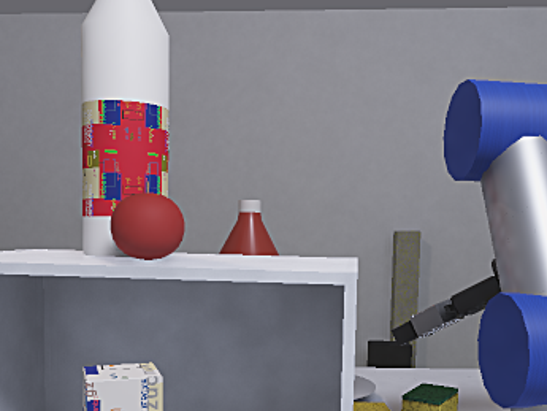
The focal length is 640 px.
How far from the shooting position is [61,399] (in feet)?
2.52

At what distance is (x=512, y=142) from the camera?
49.6 centimetres

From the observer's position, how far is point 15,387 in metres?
0.70

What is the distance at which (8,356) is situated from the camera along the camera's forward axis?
2.281 feet

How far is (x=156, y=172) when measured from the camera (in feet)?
2.23

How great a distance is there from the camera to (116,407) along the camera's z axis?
386 mm

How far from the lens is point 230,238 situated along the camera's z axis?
0.85 metres

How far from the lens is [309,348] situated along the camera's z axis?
0.73 metres
